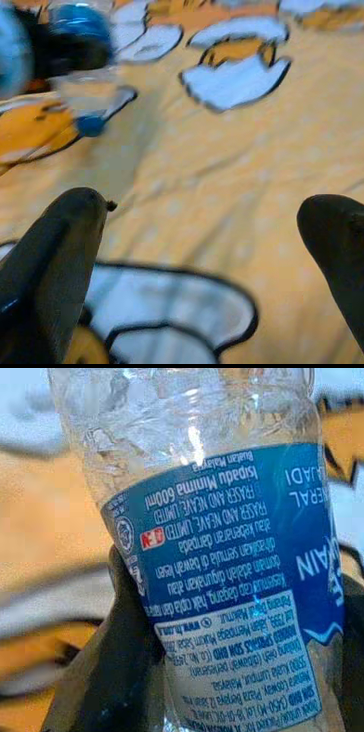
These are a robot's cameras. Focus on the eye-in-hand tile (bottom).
### Which has the larger depth value, the spot at (165, 643) or the spot at (355, 370)?
spot at (355, 370)

### How far from the camera would you say the spot at (215, 495) is in centimetres?
6.6

### The spot at (215, 495) from the spot at (124, 595), distance in centimetres?
2.7

### How far do you reckon the spot at (165, 643) is from the spot at (324, 410) in centimetres?
23.6

### Given the spot at (136, 583) and the spot at (324, 410), return the one closer to the camera.
spot at (136, 583)

### Which of these is closer to the viewer: the spot at (26, 548) or the spot at (124, 595)?
spot at (124, 595)

### What's the distance between the spot at (136, 583) and the spot at (355, 370) in centimetres?
29.8

